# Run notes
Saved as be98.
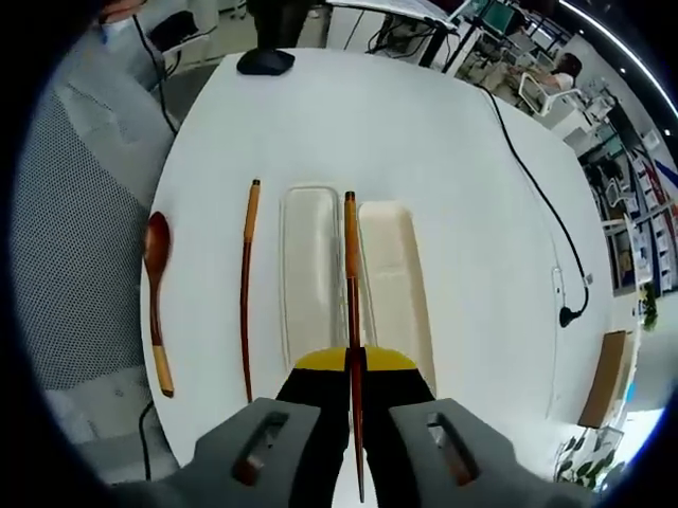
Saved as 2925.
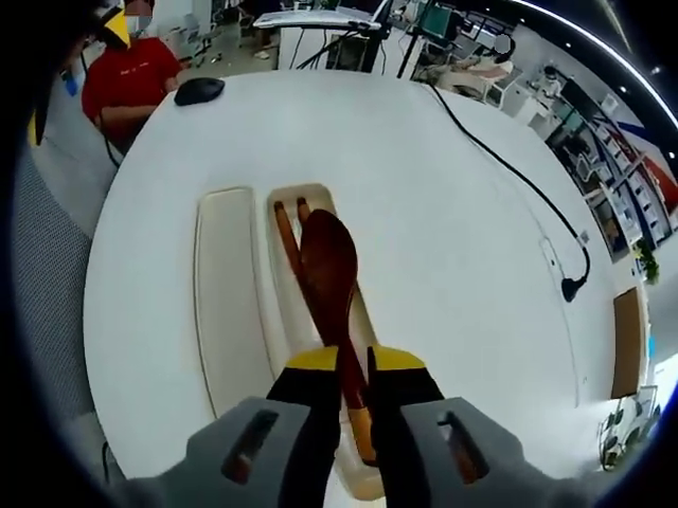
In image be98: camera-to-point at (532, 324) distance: 0.230 m
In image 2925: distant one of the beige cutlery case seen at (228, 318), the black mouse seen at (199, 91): the black mouse
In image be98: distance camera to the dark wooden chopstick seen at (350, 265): 0.132 m
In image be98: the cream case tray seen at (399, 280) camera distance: 0.201 m
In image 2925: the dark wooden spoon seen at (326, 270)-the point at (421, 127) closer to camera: the dark wooden spoon seen at (326, 270)
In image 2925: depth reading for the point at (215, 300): 0.137 m
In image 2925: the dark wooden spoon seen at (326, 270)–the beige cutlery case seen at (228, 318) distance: 0.079 m
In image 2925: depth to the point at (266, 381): 0.121 m
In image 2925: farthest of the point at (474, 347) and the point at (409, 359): the point at (474, 347)
